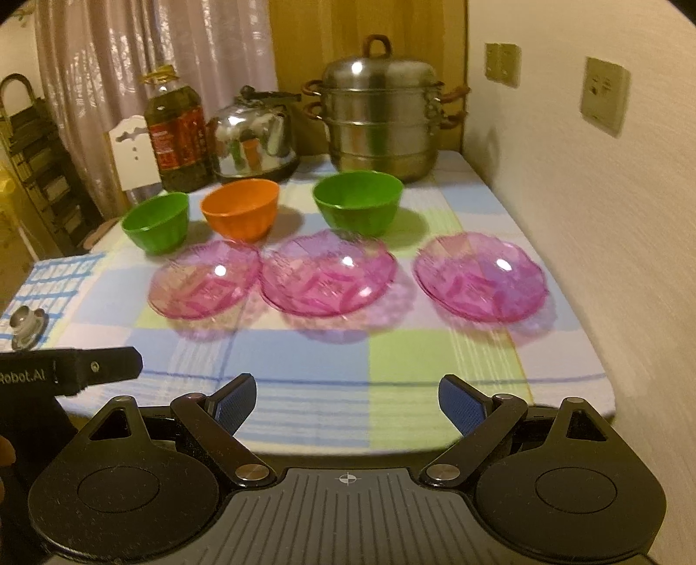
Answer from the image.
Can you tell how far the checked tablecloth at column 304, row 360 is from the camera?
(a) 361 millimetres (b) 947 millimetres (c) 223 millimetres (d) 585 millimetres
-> a
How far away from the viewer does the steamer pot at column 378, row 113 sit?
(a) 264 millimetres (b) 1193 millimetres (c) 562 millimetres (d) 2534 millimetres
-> c
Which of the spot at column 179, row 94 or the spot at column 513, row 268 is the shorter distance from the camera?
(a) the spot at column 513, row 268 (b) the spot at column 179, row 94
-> a
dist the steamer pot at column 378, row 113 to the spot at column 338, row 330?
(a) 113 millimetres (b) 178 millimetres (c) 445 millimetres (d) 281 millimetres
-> c
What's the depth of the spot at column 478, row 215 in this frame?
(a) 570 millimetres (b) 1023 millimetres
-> a
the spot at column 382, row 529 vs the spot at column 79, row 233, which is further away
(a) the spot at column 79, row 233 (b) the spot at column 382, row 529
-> a
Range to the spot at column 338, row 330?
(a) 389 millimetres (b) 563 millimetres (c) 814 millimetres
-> a
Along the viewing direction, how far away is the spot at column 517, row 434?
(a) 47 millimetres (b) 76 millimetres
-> b
